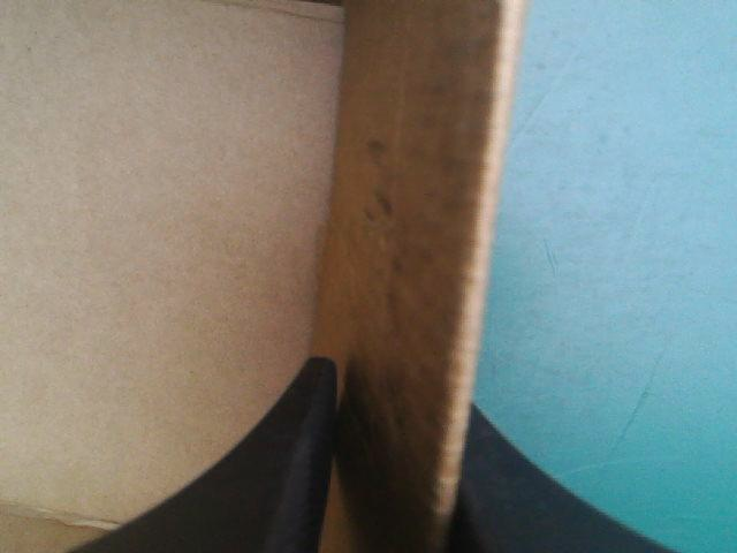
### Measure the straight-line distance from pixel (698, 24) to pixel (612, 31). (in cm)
2.6 centimetres.

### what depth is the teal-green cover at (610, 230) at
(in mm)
182 millimetres.

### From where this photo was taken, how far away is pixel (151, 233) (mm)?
179 millimetres.

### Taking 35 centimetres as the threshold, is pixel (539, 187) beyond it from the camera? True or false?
False.

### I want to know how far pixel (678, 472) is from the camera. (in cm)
19.3 centimetres.

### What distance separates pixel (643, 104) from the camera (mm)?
176 millimetres.

